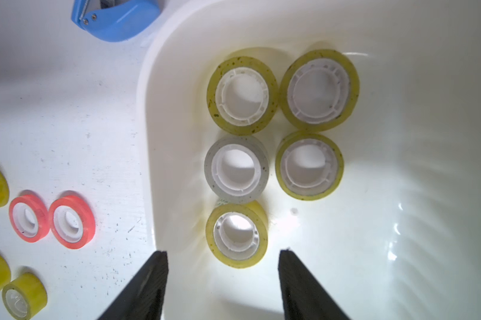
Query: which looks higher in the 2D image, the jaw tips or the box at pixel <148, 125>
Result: The box at pixel <148, 125> is higher in the 2D image.
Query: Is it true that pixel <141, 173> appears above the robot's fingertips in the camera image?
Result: Yes.
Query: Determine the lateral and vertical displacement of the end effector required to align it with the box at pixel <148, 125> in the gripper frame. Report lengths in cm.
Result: 3.8 centimetres to the left and 5.1 centimetres up should do it.
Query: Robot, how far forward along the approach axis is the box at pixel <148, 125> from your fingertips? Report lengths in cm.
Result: I'd say 3.4 centimetres.
